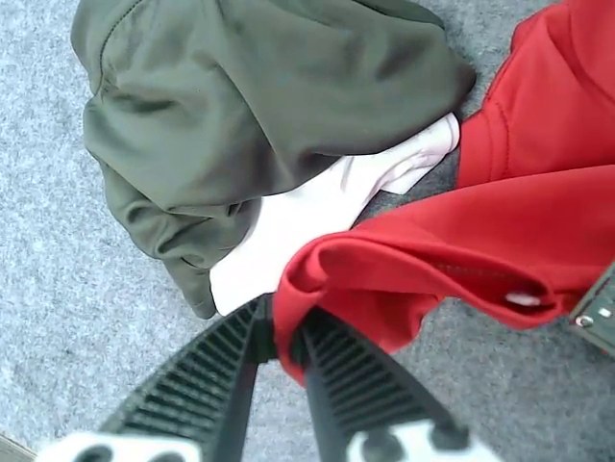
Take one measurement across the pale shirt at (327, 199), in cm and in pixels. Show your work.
Real size ~ 13.5 cm
Endpoints: (211, 287), (407, 139)
Size in the image = sqrt((407 - 211)**2 + (287 - 139)**2) = 246 px
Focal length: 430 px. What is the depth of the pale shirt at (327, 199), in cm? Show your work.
Distance = focal length * real size / size in the image = 430 * 13.5 / 246 = 23.6 cm
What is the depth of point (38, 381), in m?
0.306
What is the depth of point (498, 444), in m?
0.234
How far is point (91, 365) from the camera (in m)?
0.299
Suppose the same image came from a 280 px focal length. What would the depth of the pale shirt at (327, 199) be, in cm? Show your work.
Distance = focal length * real size / size in the image = 280 * 13.5 / 246 = 15.4 cm
